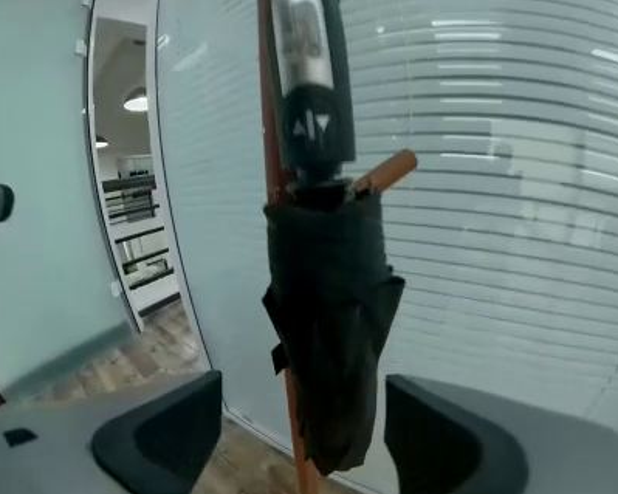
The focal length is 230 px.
From the surface at [183, 288] to the surface at [400, 149] it is 23.4 in.
Of the two, the surface at [446, 239] and the surface at [223, 216], the farther is the surface at [223, 216].
The 3D distance between the surface at [223, 216] and the surface at [490, 120] comes to 17.2 in.
From the look of it, the surface at [490, 120] is 7.8 in from the camera.
The photo places the surface at [400, 149] at a depth of 10.2 in.
The z-distance from the camera to the surface at [431, 248] is 10.5 in.
Seen from the camera, the surface at [496, 383] lies at a depth of 10.1 in.
